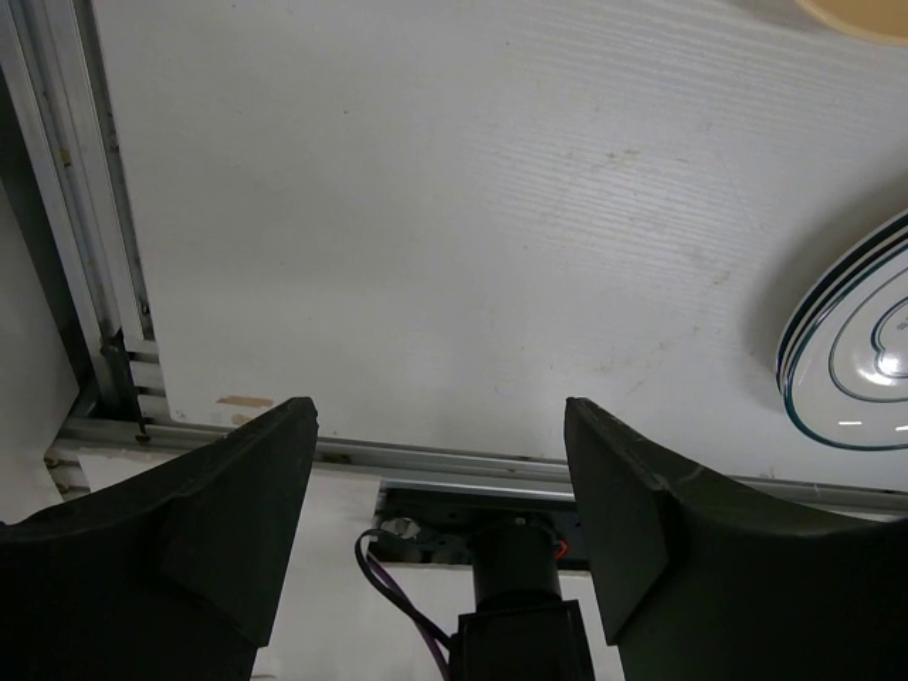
What distance is the white plate located at (846,376) from the robot's fingertips (cm)? Roughly is fine. Reply in plain English. I'd put it at 28 centimetres.
